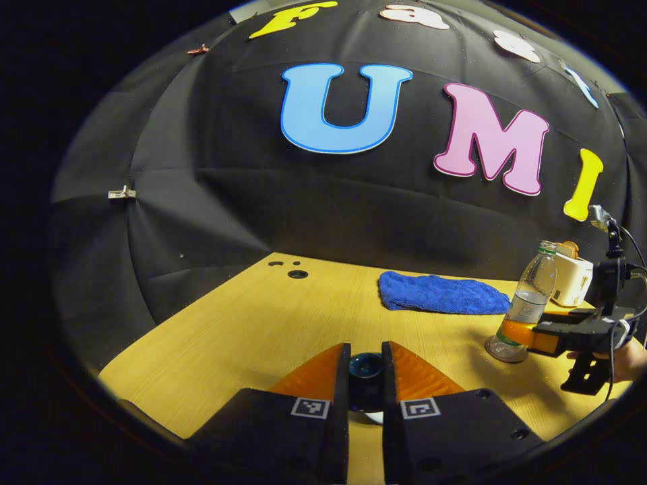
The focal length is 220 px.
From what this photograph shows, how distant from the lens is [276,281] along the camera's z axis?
0.51m

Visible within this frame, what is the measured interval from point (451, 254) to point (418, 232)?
0.13 metres

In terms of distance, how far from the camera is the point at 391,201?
51.4 cm

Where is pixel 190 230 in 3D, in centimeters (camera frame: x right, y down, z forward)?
(-42.6, -4.3, 58.5)

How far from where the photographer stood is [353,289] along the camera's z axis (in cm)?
49.5

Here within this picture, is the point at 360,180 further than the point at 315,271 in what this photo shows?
No

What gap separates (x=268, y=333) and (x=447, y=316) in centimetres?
35.0

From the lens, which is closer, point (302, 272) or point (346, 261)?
point (302, 272)

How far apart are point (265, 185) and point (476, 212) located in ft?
1.94

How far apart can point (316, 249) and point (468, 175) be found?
49.2 centimetres

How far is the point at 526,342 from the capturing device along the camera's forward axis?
15.6cm

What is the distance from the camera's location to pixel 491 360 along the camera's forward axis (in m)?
0.21

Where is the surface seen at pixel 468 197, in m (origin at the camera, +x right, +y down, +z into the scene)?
(0.372, -0.137, 0.453)

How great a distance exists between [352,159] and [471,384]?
56.8 cm

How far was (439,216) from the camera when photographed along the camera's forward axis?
497mm

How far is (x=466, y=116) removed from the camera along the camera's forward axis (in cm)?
36.0

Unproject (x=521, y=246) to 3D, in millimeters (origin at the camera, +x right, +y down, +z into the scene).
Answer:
(607, 13, 452)

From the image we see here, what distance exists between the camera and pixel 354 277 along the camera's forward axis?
1.843ft

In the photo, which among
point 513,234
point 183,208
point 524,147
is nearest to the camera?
point 524,147

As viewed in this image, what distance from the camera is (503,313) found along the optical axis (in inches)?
13.40

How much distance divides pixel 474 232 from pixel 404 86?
495 millimetres

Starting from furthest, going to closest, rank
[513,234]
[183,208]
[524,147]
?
[183,208], [513,234], [524,147]
